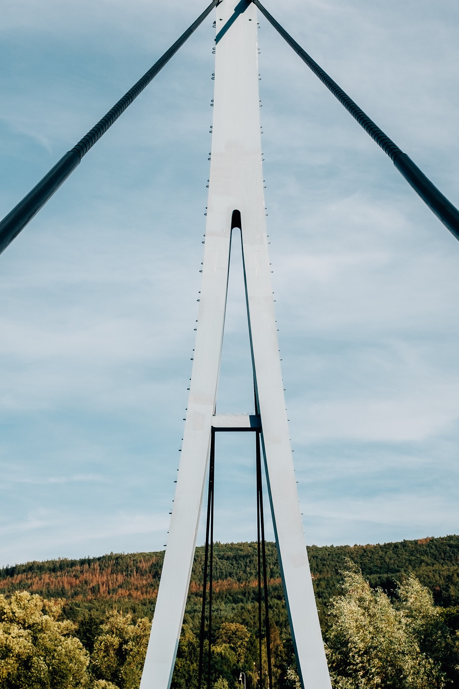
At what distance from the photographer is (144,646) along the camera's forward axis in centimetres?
6479

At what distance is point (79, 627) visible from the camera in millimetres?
73539

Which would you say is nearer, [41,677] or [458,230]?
[458,230]

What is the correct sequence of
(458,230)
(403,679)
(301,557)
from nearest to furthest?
1. (458,230)
2. (301,557)
3. (403,679)

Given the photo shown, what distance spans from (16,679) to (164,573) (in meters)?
41.0

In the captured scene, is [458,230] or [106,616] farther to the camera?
[106,616]

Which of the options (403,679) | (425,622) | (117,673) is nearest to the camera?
(403,679)

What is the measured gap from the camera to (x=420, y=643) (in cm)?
4636

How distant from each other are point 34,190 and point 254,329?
1173cm

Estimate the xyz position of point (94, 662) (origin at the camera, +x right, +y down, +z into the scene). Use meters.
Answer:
(-9.58, 22.51, 64.20)

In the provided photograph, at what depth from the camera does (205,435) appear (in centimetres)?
1598

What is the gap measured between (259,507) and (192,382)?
6.58m

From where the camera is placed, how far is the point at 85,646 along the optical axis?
230 ft

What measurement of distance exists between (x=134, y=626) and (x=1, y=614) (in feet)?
45.5

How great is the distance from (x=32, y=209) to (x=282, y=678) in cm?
4781

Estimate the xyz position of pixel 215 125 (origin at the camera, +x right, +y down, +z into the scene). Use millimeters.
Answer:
(-255, -4208, 18240)

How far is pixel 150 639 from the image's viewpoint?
52.0 ft

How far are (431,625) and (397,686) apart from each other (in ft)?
28.4

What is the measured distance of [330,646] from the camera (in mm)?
41915

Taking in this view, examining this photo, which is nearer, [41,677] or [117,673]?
[41,677]

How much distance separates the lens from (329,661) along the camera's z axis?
41441mm

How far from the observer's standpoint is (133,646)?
210 feet

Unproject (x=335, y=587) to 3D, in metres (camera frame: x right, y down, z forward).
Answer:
(8.13, 18.63, 69.59)
